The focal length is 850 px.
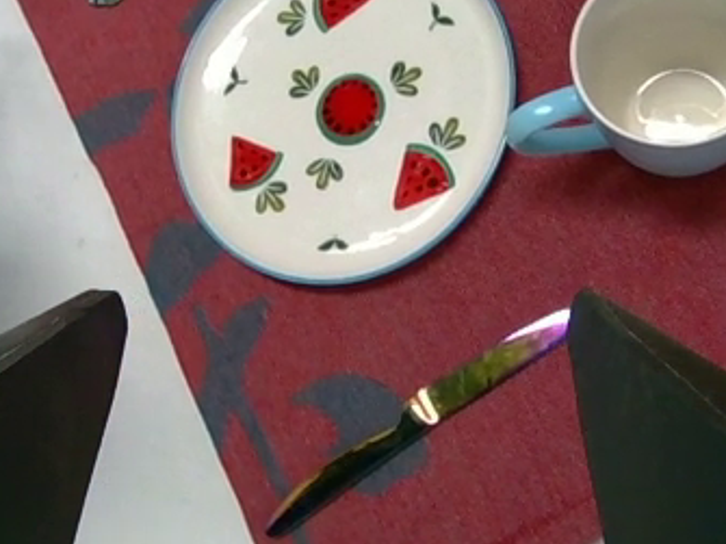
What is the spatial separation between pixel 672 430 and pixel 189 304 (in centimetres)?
42.5

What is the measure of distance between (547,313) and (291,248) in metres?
0.146

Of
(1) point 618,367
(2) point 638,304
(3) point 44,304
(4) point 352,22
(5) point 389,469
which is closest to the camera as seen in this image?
(1) point 618,367

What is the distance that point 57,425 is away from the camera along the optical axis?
12.2 cm

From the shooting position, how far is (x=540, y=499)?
0.420 m

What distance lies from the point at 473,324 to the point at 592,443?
0.305 m

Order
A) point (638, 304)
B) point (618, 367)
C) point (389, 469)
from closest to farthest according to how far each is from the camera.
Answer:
point (618, 367)
point (638, 304)
point (389, 469)

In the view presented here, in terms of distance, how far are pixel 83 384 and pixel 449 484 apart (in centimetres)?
32.9

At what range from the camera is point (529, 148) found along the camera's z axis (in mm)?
377

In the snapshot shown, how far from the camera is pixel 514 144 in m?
0.365

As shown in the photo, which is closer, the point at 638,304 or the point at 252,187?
the point at 638,304

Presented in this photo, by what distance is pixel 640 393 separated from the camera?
113 mm

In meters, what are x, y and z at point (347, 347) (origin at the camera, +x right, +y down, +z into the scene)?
(-0.008, 0.041, 0.465)

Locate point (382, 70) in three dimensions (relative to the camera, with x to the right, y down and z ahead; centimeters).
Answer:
(1.1, -11.4, 47.5)

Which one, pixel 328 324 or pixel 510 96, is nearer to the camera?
pixel 510 96

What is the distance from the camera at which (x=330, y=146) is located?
0.480 metres

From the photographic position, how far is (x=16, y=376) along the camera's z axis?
4.25 inches

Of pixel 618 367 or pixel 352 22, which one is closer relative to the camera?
pixel 618 367

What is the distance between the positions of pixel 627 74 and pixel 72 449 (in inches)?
13.13

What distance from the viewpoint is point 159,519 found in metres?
0.502

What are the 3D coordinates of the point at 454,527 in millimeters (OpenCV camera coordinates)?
(46, 128, 433)

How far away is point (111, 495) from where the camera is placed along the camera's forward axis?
0.515 m

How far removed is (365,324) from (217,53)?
0.624 feet
